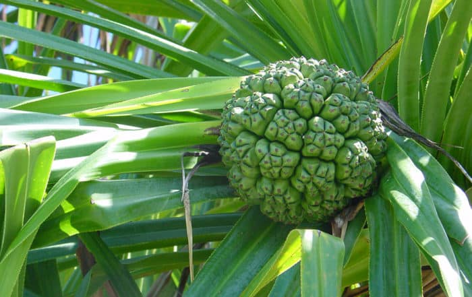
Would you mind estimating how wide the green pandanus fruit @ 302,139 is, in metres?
0.182 m
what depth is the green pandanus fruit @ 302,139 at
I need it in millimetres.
1022 mm
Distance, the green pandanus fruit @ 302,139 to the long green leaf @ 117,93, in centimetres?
25.0 cm
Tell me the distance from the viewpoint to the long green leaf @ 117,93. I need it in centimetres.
113.9 cm
